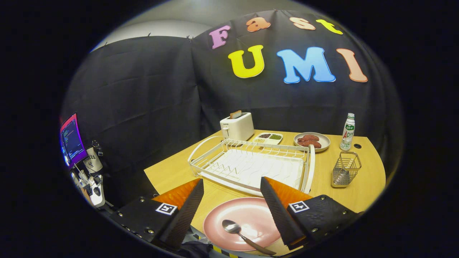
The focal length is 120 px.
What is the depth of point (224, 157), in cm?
53.7
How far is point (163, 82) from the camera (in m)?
0.812
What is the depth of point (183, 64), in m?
0.898
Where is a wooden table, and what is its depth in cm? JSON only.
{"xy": [171, 172], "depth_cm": 47.6}
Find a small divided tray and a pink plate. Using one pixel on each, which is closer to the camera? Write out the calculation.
Small divided tray: at (268, 138), depth ≈ 67.3 cm
Pink plate: at (247, 220), depth ≈ 21.8 cm
Depths: 21.8 < 67.3
Closer: pink plate
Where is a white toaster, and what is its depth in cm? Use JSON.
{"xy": [237, 126], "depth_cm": 62.9}
